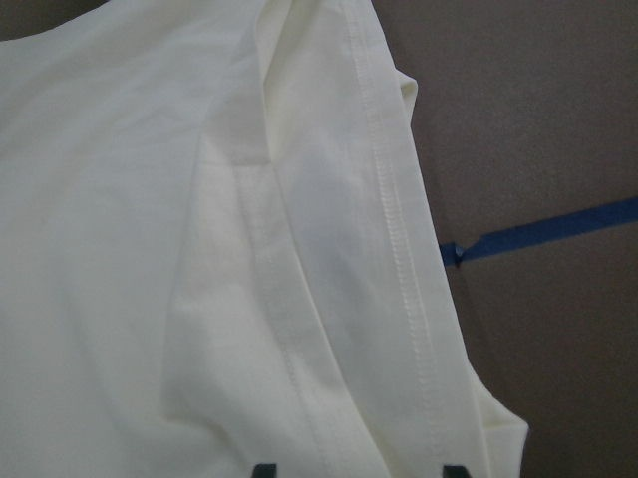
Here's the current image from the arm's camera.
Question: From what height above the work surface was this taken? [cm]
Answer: about 19.0 cm

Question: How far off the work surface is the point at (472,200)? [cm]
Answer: about 0.0 cm

